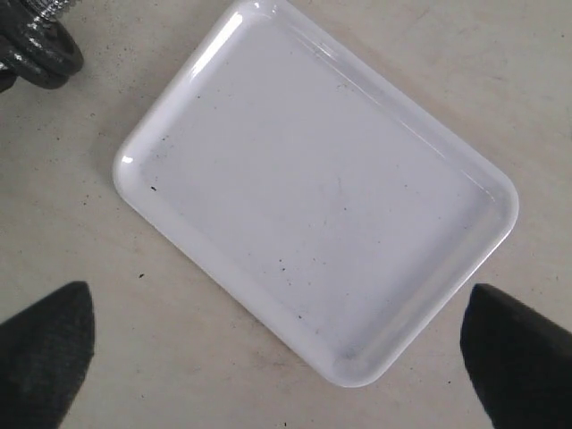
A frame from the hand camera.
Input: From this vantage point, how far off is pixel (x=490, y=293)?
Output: roughly 0.109 meters
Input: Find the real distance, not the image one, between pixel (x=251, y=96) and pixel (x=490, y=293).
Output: roughly 0.259 meters
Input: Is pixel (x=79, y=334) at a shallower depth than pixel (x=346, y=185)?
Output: yep
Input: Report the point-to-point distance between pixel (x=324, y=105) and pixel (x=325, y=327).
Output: roughly 0.167 meters
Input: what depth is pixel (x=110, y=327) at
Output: roughly 0.355 meters
